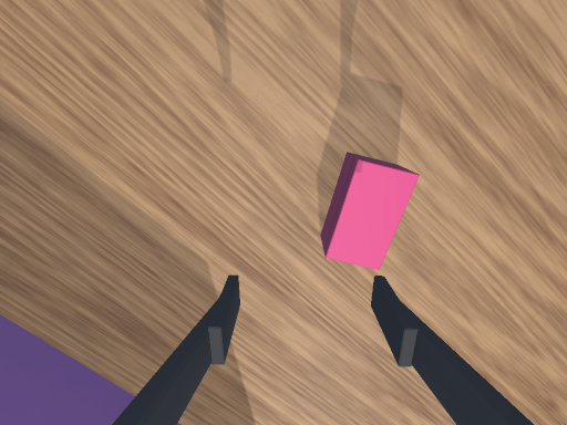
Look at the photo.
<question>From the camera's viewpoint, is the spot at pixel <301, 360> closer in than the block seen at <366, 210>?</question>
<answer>No.</answer>
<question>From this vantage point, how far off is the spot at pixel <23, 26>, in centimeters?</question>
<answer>That's 19.3 centimeters.</answer>
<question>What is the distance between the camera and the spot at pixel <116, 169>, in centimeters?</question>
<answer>Somewhere near 22.6 centimeters.</answer>
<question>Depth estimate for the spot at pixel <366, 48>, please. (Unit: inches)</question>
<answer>7.4 inches or so.</answer>
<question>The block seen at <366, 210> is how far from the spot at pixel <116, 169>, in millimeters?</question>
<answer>The distance is about 207 millimeters.</answer>
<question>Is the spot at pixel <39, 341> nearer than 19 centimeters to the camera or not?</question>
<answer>No.</answer>
